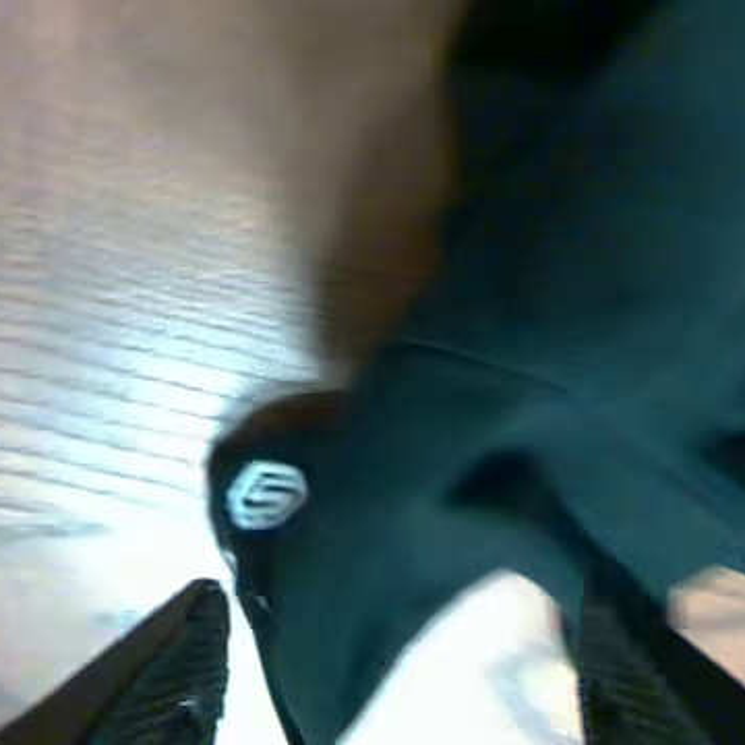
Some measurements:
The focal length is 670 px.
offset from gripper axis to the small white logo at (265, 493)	3.4 cm left, then 4.0 cm down
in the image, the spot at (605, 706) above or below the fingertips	below
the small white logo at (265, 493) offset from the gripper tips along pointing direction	8.3 cm
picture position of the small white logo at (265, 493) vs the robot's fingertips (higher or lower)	higher
